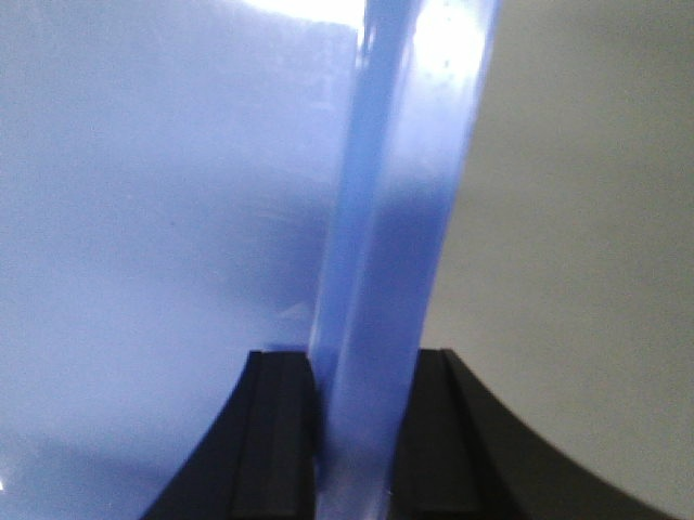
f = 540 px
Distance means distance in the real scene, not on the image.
Straight-line distance, pixel column 370, row 464 to pixel column 120, row 140? Answer: Approximately 0.106 m.
distance from pixel column 245, row 208 to pixel column 216, row 124? Answer: Approximately 0.024 m.
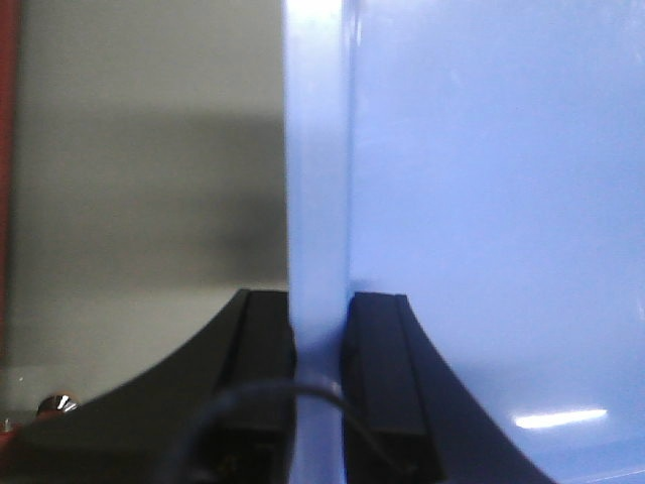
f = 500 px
Straight-line distance, pixel column 610, row 93 to pixel column 440, row 333? Answer: Approximately 0.093 m.
distance from pixel column 444, row 308 to pixel column 629, row 28? Answer: Approximately 0.105 m.
